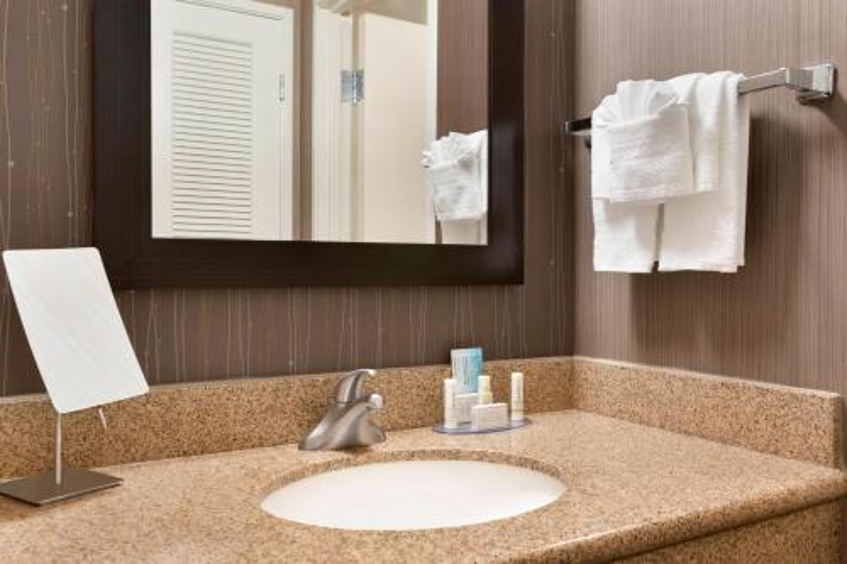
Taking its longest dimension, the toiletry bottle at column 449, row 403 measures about 8cm.
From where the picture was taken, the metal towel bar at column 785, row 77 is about 161cm away.
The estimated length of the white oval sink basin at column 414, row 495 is 45cm.
